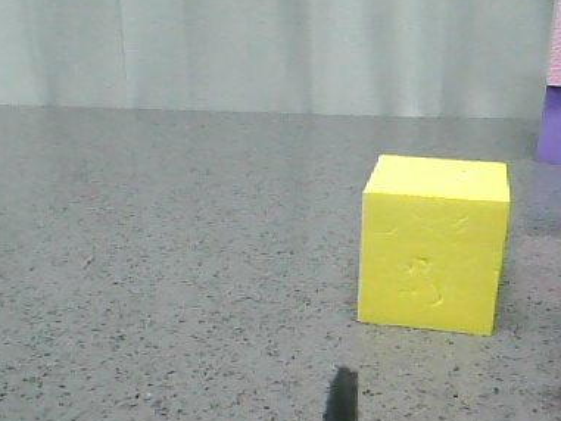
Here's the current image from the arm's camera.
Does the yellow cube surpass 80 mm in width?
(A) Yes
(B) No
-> B
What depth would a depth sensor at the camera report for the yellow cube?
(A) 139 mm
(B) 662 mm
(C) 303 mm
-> C
